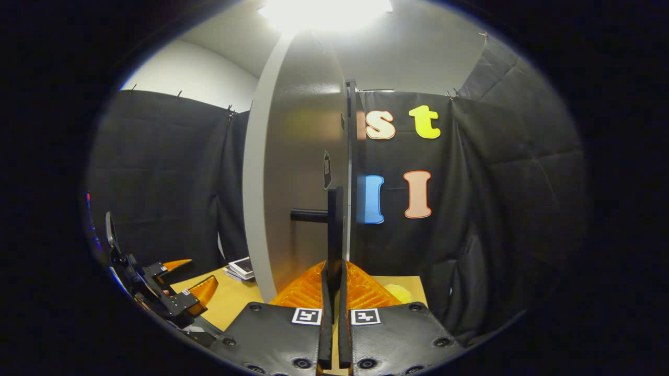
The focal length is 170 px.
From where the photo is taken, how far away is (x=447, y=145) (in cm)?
75.0

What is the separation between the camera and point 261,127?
8.6 cm

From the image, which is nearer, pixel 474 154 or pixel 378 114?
pixel 474 154

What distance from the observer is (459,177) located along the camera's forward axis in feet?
2.306

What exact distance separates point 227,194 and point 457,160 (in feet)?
4.539

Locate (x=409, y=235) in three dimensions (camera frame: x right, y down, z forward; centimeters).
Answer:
(39.4, 26.0, 79.0)

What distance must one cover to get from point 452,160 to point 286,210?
94.7cm

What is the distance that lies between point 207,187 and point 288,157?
1159 millimetres

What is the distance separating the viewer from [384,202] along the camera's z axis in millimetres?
826

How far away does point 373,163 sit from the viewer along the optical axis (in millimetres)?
842

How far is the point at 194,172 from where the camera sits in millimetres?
904

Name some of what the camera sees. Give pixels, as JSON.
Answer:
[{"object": "door", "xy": [302, 173]}]

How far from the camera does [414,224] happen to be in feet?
2.578

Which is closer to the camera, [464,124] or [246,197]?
[246,197]

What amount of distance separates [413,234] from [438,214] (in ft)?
0.603

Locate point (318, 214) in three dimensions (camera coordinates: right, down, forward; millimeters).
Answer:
(-12, 19, 116)

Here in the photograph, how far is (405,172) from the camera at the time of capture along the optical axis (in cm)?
81.0
